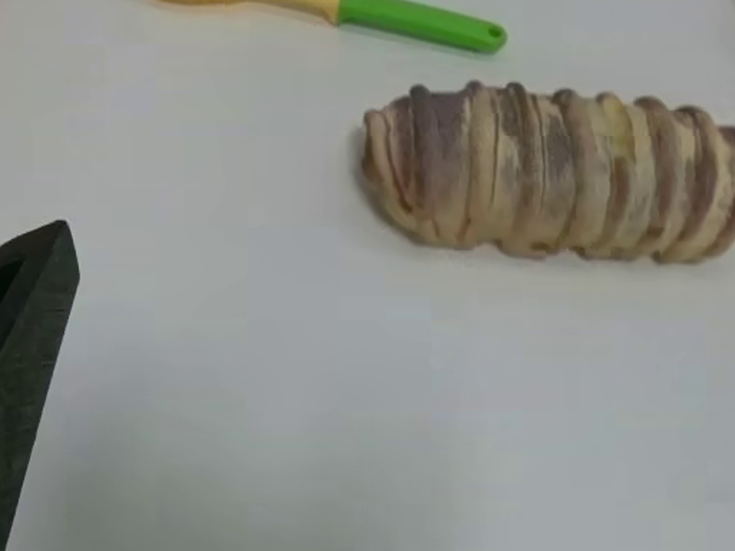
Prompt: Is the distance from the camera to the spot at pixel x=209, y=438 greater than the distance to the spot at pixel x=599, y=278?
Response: no

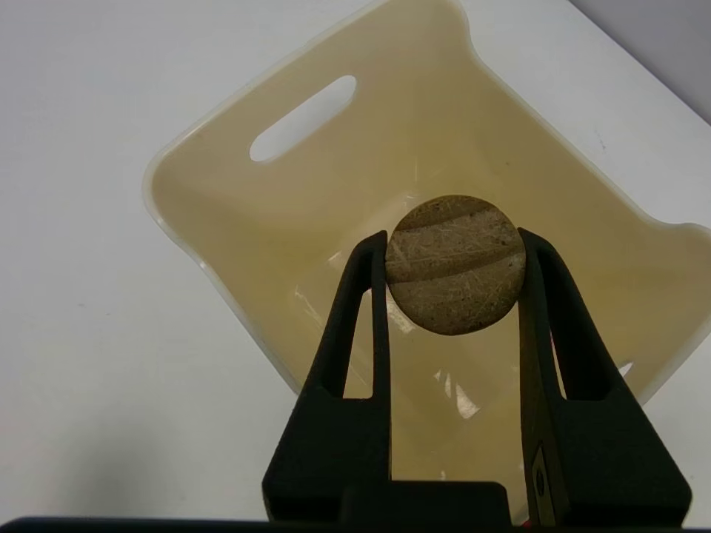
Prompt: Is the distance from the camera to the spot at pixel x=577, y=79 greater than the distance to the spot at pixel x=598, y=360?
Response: yes

